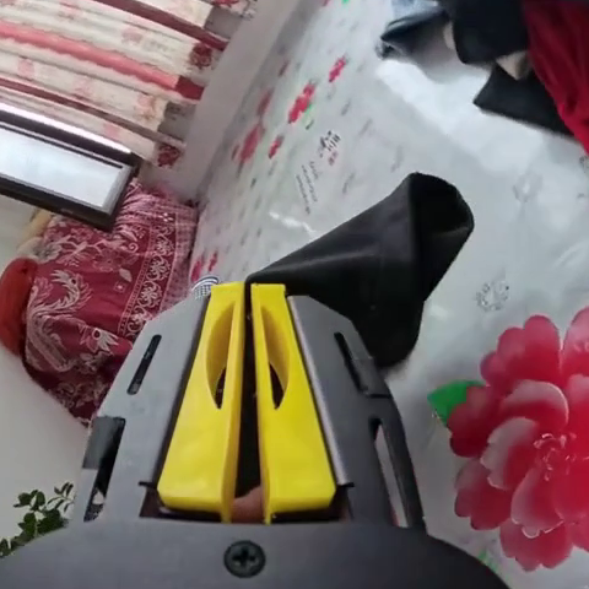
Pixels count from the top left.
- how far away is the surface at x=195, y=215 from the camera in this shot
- around 1636 millimeters
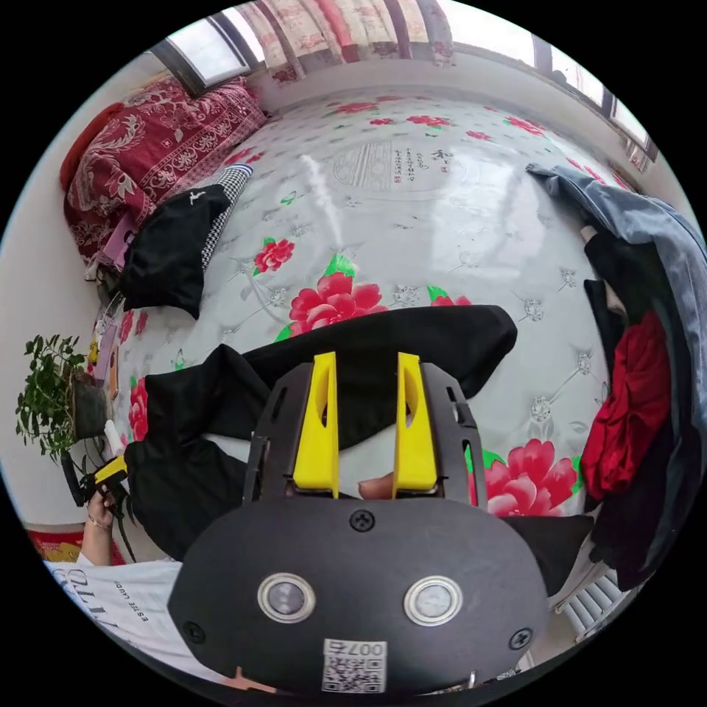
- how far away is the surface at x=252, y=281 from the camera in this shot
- around 300 millimeters
